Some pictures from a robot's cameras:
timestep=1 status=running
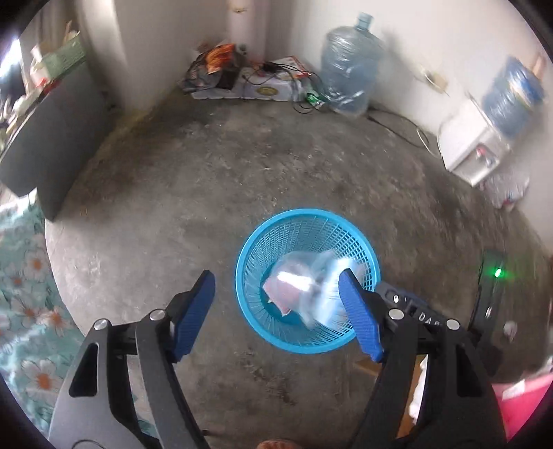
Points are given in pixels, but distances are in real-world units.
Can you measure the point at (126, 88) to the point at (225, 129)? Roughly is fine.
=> about 55 cm
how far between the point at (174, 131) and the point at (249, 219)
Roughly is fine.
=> about 50 cm
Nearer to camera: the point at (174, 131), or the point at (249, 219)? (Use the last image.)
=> the point at (249, 219)
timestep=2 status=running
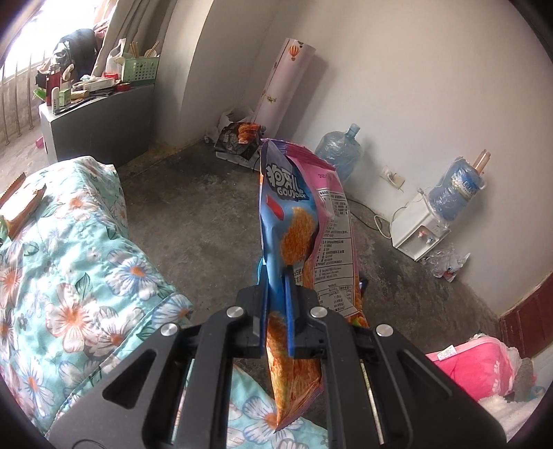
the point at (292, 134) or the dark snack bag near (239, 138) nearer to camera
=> the dark snack bag near (239, 138)
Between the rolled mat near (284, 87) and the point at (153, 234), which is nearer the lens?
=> the point at (153, 234)
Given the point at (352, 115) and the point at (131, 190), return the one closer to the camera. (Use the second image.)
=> the point at (131, 190)
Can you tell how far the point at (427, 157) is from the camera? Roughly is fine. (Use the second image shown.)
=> about 114 cm
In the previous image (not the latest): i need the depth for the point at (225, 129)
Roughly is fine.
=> about 74 cm
